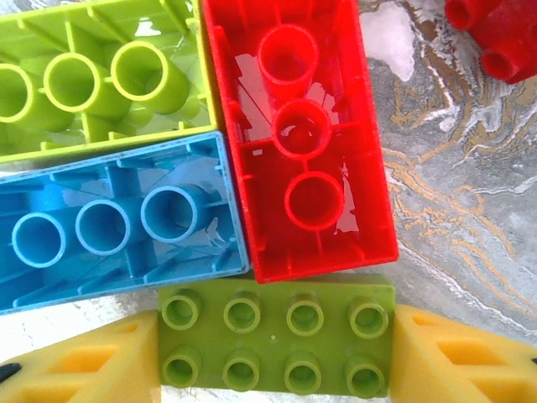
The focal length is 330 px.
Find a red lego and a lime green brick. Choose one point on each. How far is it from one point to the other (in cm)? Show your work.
Red lego: pixel (289, 58), depth ~ 8.0 cm
Lime green brick: pixel (65, 108), depth ~ 7.4 cm
Difference in the image plane ~ 5.3 cm
Depth difference = 8.0 - 7.4 = 0.6 cm
Straight-line distance = sqrt(difference in the image plane**2 + depth difference**2) = sqrt(5.3**2 + 0.6**2) = 5.3 cm
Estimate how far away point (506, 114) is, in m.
0.090
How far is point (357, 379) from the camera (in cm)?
8.5
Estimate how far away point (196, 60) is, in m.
0.090
